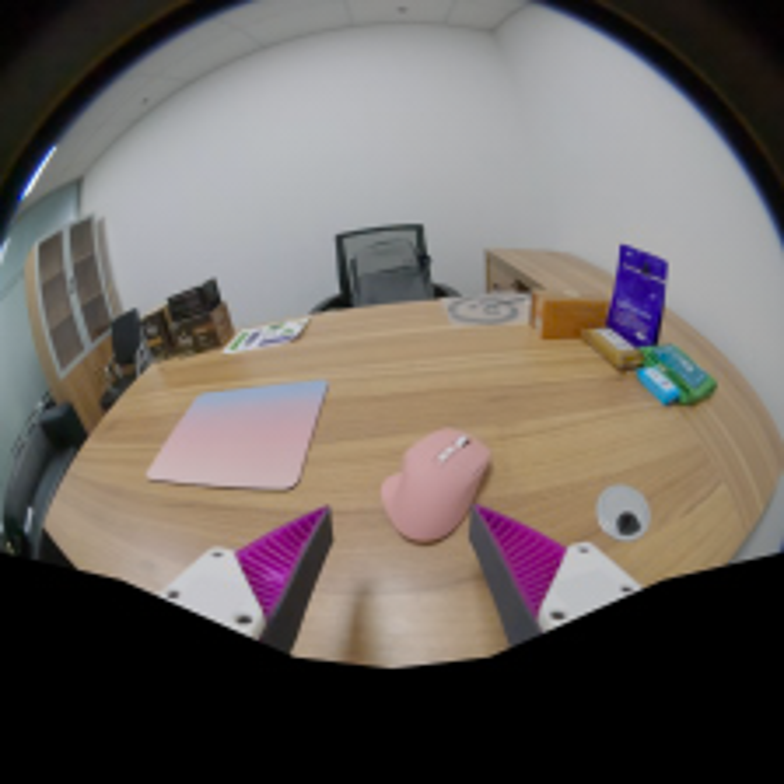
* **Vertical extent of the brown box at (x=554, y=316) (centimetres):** 7.4
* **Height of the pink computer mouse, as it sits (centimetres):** 3.9
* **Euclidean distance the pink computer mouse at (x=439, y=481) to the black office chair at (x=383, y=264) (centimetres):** 116.5
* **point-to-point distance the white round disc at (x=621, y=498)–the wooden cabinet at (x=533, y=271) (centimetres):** 91.4
